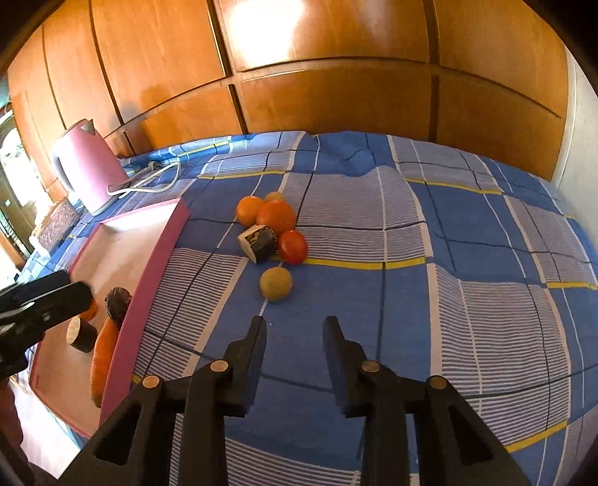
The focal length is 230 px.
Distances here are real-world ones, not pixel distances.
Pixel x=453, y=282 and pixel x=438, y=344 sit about 6.5 centimeters from each other.
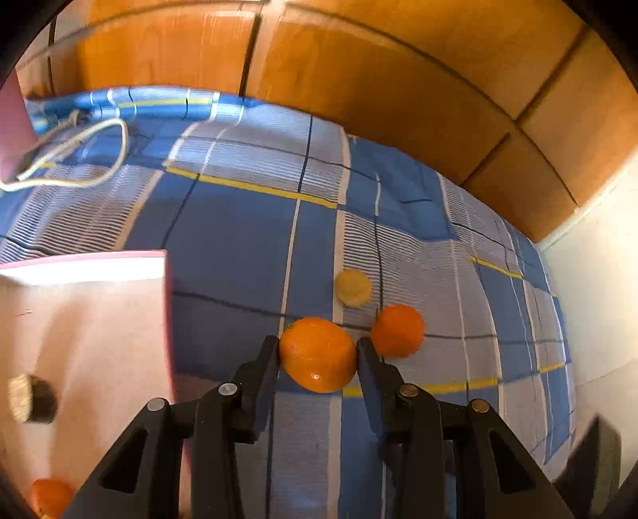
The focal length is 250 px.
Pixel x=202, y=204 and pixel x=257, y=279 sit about 8.0 centimeters from each other.
